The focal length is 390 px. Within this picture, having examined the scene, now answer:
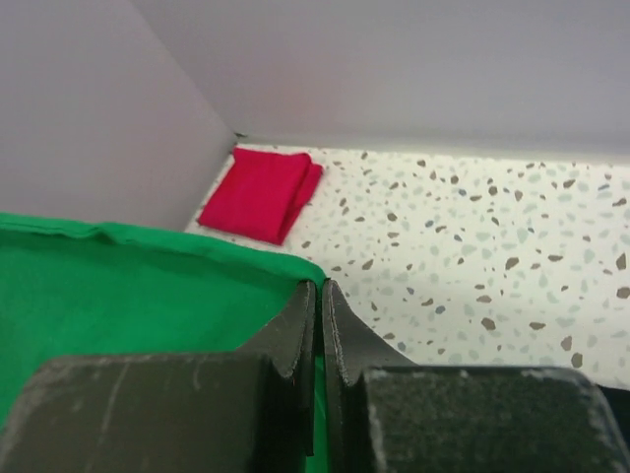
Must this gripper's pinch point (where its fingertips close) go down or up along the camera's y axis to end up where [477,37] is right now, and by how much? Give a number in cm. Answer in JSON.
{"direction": "up", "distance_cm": 30.4}

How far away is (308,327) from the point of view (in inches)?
3.82

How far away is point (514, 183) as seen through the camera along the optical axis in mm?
644

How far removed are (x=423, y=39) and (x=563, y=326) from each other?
45.2cm

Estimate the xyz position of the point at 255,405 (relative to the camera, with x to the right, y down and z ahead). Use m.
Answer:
(-0.006, 0.014, 0.034)

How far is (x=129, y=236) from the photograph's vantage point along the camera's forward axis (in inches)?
9.30

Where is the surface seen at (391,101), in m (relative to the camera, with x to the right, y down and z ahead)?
(0.126, -0.260, 0.709)

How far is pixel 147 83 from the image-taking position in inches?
32.94

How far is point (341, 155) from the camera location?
84.1cm

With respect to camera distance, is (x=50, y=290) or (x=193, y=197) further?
(x=193, y=197)

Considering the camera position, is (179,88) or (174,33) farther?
(179,88)

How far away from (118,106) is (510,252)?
798 millimetres

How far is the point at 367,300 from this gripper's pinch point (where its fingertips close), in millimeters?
510

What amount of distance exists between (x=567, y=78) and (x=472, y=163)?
0.197 meters

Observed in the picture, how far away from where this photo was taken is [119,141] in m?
0.811

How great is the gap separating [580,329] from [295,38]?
0.632 metres

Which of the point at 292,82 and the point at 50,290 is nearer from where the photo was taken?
the point at 50,290

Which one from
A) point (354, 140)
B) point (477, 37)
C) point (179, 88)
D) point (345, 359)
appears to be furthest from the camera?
point (179, 88)

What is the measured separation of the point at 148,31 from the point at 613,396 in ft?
3.300

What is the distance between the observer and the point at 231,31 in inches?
28.41

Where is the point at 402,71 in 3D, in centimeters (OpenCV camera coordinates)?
(13.2, -28.4, 64.0)

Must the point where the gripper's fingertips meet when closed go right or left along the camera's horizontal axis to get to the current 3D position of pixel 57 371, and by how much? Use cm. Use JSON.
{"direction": "left", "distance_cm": 2.2}

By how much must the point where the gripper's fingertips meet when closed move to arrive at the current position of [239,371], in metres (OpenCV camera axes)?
(-0.006, -0.007, -0.116)

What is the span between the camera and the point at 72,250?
248 millimetres

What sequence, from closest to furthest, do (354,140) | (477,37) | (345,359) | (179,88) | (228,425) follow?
1. (228,425)
2. (345,359)
3. (477,37)
4. (354,140)
5. (179,88)

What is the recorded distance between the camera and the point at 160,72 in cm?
85.9

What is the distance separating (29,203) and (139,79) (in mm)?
337
